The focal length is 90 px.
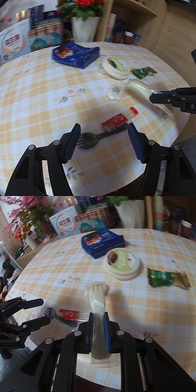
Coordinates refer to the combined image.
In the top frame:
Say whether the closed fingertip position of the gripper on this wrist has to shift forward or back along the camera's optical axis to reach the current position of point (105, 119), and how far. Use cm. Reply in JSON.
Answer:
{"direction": "forward", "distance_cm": 4.8}

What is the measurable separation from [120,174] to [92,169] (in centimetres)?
4.9

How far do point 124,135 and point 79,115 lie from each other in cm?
9.4

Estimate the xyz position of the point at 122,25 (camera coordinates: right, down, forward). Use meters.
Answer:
(0.225, -0.709, 0.670)

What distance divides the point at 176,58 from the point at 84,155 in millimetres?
854

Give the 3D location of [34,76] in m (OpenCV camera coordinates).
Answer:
(-0.199, -0.069, 0.235)

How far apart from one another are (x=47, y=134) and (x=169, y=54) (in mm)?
908

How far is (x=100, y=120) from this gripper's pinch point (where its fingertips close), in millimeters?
45

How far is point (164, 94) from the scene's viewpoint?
0.442 feet

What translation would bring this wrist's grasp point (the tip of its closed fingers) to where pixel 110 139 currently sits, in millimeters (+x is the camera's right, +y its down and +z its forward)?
(14, 34, 23)

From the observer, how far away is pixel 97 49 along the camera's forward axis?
30.6 centimetres

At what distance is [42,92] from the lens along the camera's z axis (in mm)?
200

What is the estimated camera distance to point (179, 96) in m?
0.105

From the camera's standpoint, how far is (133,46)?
577 millimetres

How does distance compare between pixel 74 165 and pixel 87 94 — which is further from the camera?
pixel 87 94

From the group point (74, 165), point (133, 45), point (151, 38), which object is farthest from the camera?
point (133, 45)

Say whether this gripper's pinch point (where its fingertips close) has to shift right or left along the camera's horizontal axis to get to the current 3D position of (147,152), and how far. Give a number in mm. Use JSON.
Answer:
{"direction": "right", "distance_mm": 34}

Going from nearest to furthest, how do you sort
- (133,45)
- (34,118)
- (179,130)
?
(34,118) < (179,130) < (133,45)

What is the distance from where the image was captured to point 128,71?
0.848 ft

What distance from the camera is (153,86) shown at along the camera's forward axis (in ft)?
0.901

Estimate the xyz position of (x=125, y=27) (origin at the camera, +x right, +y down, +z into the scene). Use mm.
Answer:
(277, -743, 736)

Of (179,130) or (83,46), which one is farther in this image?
(83,46)

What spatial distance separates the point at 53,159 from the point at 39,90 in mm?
196

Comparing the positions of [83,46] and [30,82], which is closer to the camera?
[30,82]

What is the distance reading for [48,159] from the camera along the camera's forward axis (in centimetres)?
5.1

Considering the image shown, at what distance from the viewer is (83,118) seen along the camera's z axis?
0.565 feet

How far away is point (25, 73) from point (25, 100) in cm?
13.2
